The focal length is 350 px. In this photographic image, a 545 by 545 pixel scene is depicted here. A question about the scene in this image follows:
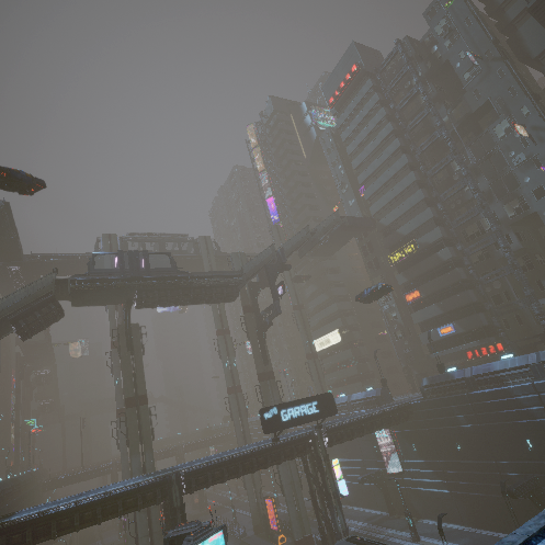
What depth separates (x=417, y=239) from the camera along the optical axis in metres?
50.0

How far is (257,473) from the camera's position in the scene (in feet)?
159

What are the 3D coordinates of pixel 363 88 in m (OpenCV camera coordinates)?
(14.45, -29.36, 57.65)

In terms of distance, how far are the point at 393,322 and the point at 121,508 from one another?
44.0 m

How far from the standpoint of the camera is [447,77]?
170 feet

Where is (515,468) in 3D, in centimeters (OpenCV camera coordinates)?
(2078, 1683, 3037)

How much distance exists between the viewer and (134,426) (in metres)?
34.9

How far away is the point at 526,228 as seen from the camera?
44.2m

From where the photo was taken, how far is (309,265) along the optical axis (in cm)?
7615

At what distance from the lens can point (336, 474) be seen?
3236 cm

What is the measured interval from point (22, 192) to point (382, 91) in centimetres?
5343

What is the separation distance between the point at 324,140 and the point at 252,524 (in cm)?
6454

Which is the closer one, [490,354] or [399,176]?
[490,354]

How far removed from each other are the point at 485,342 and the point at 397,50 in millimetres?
42833

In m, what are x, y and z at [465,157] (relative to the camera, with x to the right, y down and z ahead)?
(24.89, -14.82, 46.92)

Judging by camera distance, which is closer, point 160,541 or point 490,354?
point 160,541

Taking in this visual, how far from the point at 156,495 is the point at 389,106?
58.9m

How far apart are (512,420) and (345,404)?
22024 millimetres

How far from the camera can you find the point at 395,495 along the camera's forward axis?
137 feet

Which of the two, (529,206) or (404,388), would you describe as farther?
(404,388)

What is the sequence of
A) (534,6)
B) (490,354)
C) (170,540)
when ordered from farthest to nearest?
(490,354) > (534,6) > (170,540)

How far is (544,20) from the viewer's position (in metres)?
36.6

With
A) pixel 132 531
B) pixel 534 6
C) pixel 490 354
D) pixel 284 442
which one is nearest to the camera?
pixel 284 442
